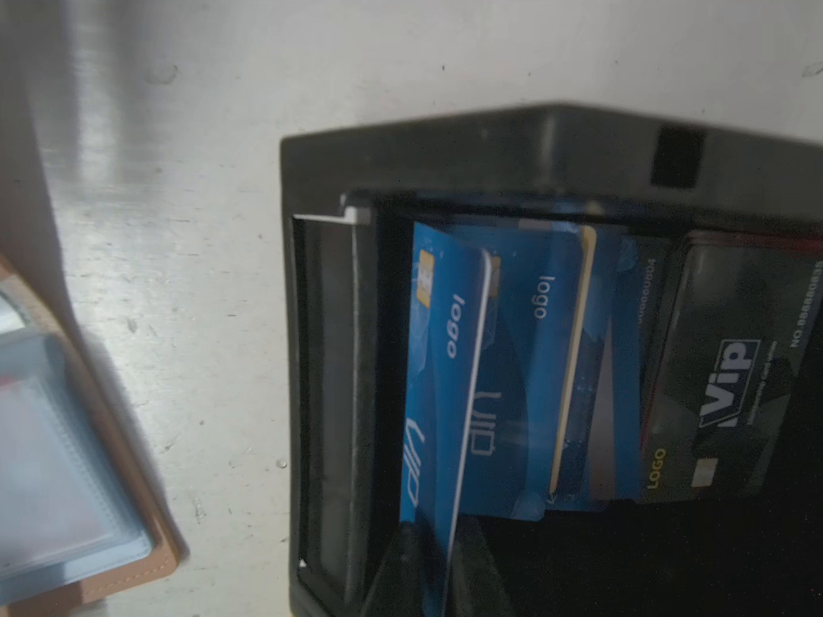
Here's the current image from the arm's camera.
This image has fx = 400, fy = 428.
move needed by the fingertips to reach the blue credit card at (440,378), gripper frame
Answer in metres.
Answer: right 0.002 meters, up 0.042 meters and forward 0.004 meters
move needed by the fingertips to reach the black bin at (491,132), gripper frame
Answer in metres.
Answer: right 0.007 meters, up 0.084 meters and back 0.002 meters
